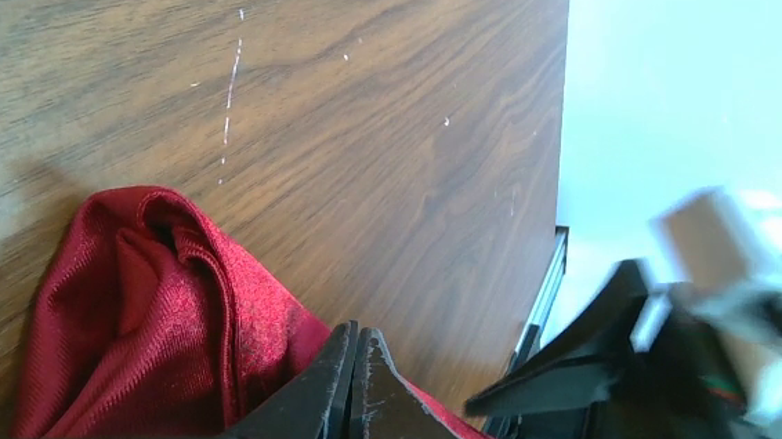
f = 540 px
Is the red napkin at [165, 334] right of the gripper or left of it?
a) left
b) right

a)

